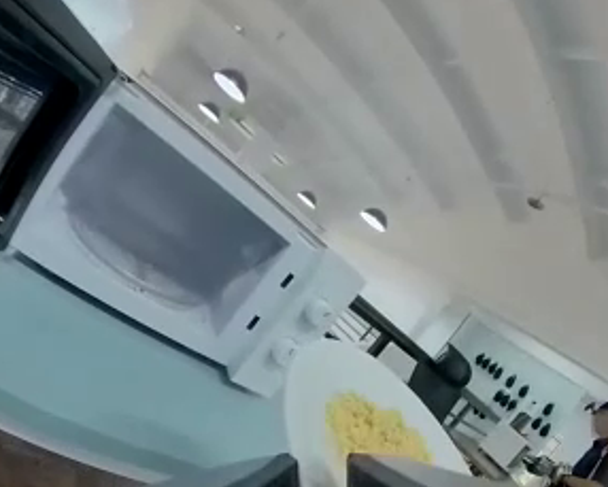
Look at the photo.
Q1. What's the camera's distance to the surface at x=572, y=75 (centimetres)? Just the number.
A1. 225.8

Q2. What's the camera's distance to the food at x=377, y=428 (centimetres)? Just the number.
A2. 13.7

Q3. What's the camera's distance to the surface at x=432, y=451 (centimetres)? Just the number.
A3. 14.2

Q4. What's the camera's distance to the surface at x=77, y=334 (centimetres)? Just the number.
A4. 30.6

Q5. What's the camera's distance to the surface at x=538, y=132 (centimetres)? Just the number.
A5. 302.3

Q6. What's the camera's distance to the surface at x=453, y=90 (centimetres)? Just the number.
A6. 346.3

